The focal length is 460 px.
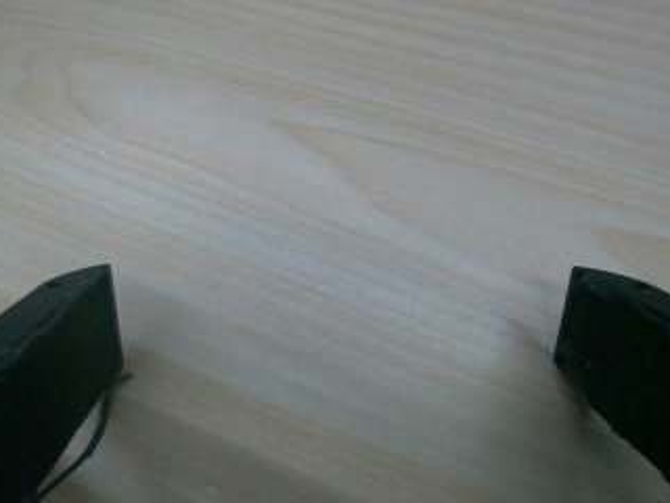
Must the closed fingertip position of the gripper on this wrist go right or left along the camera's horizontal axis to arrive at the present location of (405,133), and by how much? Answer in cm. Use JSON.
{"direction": "right", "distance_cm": 2.0}

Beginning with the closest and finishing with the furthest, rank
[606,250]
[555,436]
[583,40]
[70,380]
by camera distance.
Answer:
[70,380]
[555,436]
[606,250]
[583,40]

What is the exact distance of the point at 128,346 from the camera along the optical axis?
3.77 inches

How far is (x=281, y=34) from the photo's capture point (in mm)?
143

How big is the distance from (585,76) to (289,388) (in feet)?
0.41

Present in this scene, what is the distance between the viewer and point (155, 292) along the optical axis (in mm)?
102

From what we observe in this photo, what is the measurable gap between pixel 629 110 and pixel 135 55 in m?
0.15

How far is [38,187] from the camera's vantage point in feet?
0.37

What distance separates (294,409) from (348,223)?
0.05 m

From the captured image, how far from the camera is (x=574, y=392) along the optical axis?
0.325 ft

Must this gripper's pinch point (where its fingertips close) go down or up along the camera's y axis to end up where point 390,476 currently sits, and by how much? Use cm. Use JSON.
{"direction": "down", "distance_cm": 3.7}

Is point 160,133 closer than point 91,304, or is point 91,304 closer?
point 91,304

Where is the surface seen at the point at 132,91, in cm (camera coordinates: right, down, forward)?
(-6.0, -4.7, 12.9)

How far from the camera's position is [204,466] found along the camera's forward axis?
86mm

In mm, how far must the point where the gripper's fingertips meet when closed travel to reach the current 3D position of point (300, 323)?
17

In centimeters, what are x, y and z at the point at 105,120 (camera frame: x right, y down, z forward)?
(-6.5, -3.7, 12.3)

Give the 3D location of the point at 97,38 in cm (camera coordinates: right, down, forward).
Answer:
(-7.6, -6.8, 13.8)

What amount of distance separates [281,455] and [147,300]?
45mm

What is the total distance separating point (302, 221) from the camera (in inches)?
4.44

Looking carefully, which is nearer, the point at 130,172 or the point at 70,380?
the point at 70,380

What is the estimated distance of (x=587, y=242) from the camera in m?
0.12

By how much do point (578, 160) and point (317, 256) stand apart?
0.250 ft

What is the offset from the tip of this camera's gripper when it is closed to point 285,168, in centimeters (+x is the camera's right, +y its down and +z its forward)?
(-1.2, -2.8, 0.7)

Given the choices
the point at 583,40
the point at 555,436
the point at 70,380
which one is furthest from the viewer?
the point at 583,40

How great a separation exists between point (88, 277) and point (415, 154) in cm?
8.7

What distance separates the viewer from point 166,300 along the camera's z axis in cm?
10.1

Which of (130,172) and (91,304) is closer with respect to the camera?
(91,304)
